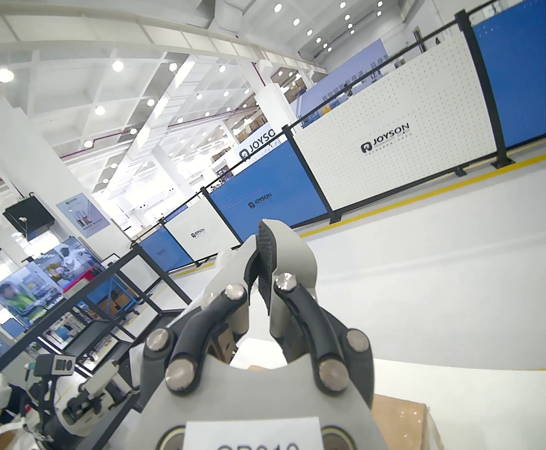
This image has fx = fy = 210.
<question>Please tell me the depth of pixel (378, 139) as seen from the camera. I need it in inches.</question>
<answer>Pixel (378, 139) is at a depth of 70.6in.</answer>
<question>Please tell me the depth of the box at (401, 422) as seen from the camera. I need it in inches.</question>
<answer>The box at (401, 422) is at a depth of 8.9in.</answer>
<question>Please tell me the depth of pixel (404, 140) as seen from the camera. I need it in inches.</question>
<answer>Pixel (404, 140) is at a depth of 67.5in.</answer>
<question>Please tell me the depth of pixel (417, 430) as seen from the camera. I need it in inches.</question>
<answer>Pixel (417, 430) is at a depth of 8.2in.</answer>
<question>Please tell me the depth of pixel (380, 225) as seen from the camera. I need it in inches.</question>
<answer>Pixel (380, 225) is at a depth of 71.0in.</answer>
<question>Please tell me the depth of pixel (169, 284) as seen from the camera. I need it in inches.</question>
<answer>Pixel (169, 284) is at a depth of 30.5in.</answer>
